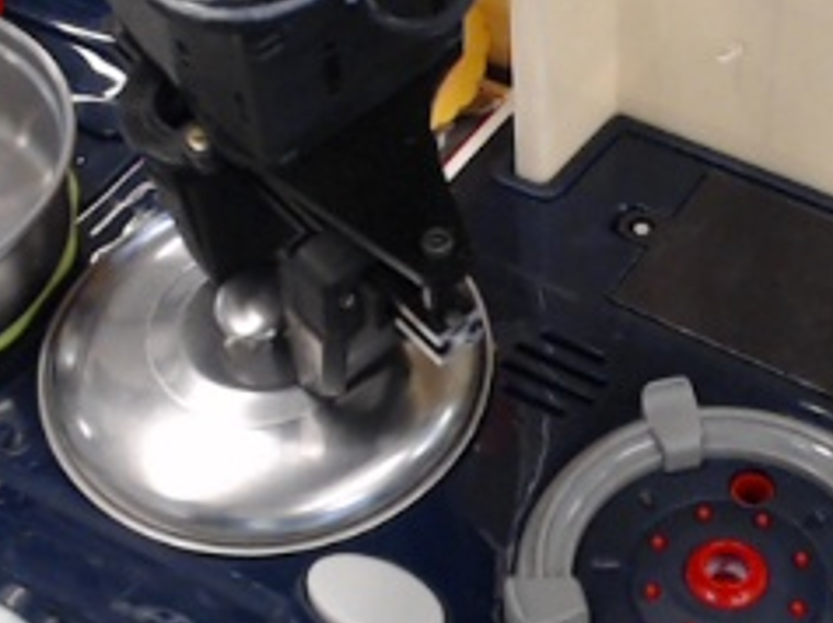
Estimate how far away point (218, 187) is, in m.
0.43
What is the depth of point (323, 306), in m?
0.39
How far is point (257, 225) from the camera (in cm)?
44.5
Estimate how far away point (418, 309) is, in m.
0.38
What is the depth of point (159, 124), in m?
0.40
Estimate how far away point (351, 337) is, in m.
0.39
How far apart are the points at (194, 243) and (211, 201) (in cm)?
1.1
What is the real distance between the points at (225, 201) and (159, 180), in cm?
1.7
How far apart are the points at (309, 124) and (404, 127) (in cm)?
1.8
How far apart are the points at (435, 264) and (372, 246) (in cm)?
1.3
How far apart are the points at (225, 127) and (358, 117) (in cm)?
2.4
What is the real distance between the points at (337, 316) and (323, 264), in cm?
1.0
